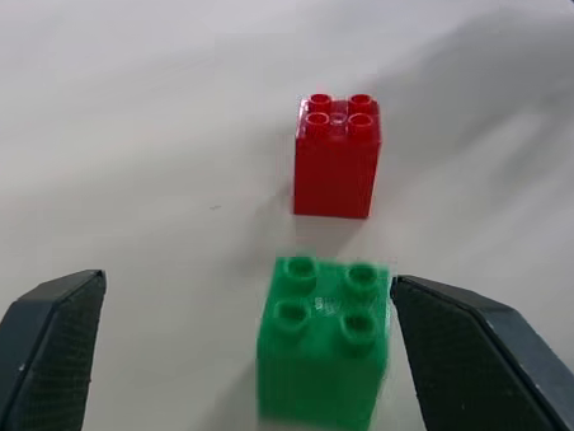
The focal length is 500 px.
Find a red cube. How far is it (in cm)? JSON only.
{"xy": [338, 157], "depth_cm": 19.0}
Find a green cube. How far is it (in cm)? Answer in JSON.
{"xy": [323, 359], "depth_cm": 12.1}
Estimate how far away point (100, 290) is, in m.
0.106
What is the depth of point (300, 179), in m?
0.201
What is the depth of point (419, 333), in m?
0.092
